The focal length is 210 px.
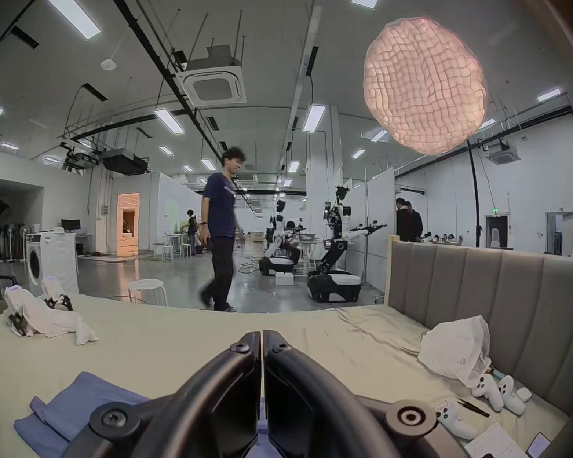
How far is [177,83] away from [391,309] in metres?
4.825

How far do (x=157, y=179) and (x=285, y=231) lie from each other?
5.079m

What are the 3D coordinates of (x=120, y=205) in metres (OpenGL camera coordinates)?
(-5.859, 0.963, -5.823)

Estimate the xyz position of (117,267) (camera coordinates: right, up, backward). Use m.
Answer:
(-4.127, -0.884, -3.936)

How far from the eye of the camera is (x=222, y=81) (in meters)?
2.658

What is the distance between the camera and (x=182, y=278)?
3.607 metres

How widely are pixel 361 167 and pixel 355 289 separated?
19.671ft

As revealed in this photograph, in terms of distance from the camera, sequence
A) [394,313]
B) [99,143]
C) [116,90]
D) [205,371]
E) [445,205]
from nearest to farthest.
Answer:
1. [205,371]
2. [394,313]
3. [116,90]
4. [99,143]
5. [445,205]

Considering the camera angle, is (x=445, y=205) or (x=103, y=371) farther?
(x=445, y=205)

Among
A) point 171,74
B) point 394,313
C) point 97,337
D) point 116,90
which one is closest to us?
point 97,337

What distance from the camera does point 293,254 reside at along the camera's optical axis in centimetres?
474.4

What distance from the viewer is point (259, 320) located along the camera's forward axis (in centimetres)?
85.7

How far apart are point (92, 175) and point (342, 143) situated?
28.921ft

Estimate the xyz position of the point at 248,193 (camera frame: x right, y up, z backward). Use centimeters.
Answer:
(-133.1, 128.6, -724.9)

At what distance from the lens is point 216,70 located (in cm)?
241.2

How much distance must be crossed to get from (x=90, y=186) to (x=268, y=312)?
7.456 meters

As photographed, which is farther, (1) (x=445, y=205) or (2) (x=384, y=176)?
(1) (x=445, y=205)

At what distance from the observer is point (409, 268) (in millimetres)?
882

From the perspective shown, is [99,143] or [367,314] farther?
[99,143]

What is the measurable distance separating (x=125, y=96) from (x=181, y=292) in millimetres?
5700

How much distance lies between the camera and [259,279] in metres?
3.797

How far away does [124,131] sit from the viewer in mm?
5102

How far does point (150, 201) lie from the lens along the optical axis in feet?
19.747
